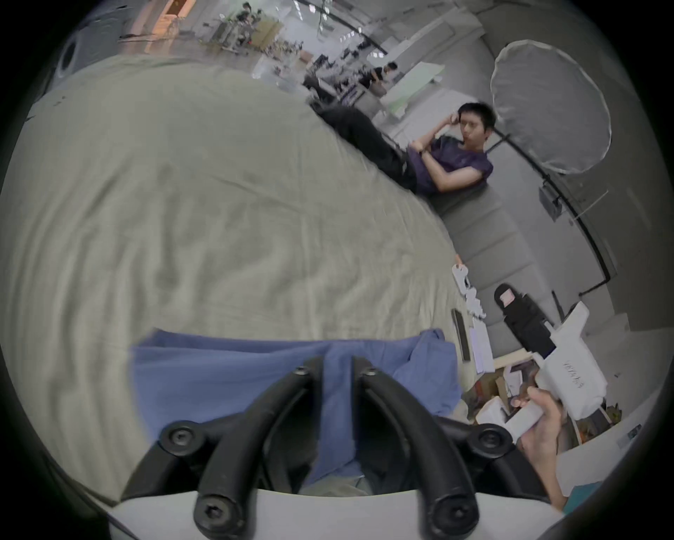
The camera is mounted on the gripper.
1. Estimate the distance between the camera and the spot at (381, 246).
a. 92 centimetres b. 42 centimetres
b
2. Estimate the distance between the camera and the spot at (473, 158).
a. 74 centimetres b. 48 centimetres
a
3. Estimate the distance between the camera and the spot at (257, 200).
a. 12 centimetres b. 5 centimetres c. 25 centimetres
c
4. Estimate the distance between the camera and the spot at (403, 218).
a. 185 centimetres b. 61 centimetres c. 88 centimetres d. 127 centimetres
b
5. Estimate the distance between the camera and the spot at (209, 289).
a. 17 centimetres b. 8 centimetres
a
6. Estimate the distance between the camera and the spot at (215, 135).
a. 25 centimetres b. 13 centimetres c. 49 centimetres
a
7. Checking: how far is the spot at (211, 243) from my camera right now?
a. 38 centimetres b. 5 centimetres c. 19 centimetres d. 9 centimetres
c
